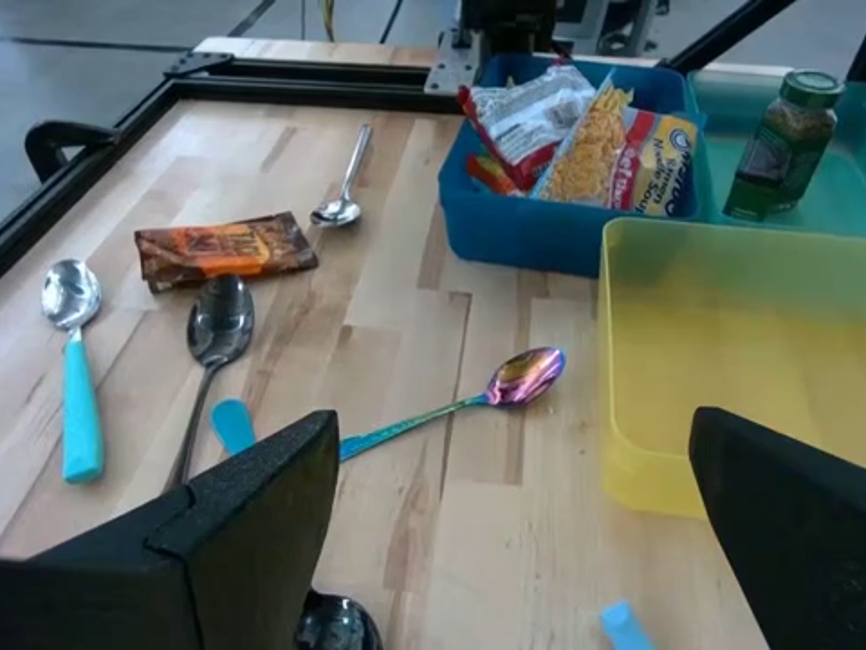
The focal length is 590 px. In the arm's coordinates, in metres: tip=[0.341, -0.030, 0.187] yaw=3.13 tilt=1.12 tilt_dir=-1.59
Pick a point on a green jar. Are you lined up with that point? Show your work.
Green jar: pixel (785, 150)
Going straight down, the gripper lands: below the image
Error right in the image ≈ 0.236 m
Error up in the image ≈ 0.346 m
Image right, in the arm's axes = (cos(yaw), sin(yaw)) = (cos(3.13), sin(3.13)) = (-1.000, 0.012)
Image up, in the arm's axes = (-sin(yaw), cos(yaw)) = (-0.012, -1.000)
Move = error right × image right + error up × image up = 0.236 × (-1.000, 0.012) + 0.346 × (-0.012, -1.000) = (-0.240, -0.343) m
Goal = tip + move = (0.341, -0.030) + (-0.240, -0.343) = (0.101, -0.373) m
Distance to move = √((-0.240)² + (-0.343)²) = 0.419 m
Lined up (within 0.02 m)? 0.419 ≥ 0.02, so no
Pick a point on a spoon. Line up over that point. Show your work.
Spoon: pixel (527, 372)
Going straight down, the gripper lands: below the image
Error right in the image ≈ 0.030 m
Error up in the image ≈ 0.171 m
Image right, in the arm's axes = (cos(yaw), sin(yaw)) = (cos(3.13), sin(3.13)) = (-1.000, 0.012)
Image up, in the arm's axes = (-sin(yaw), cos(yaw)) = (-0.012, -1.000)
Move = error right × image right + error up × image up = 0.030 × (-1.000, 0.012) + 0.171 × (-0.012, -1.000) = (-0.032, -0.171) m
Goal = tip + move = (0.341, -0.030) + (-0.032, -0.171) = (0.309, -0.201) m
Distance to move = √((-0.032)² + (-0.171)²) = 0.174 m
Lined up already (within 0.02 m)? 0.174 ≥ 0.02, so no
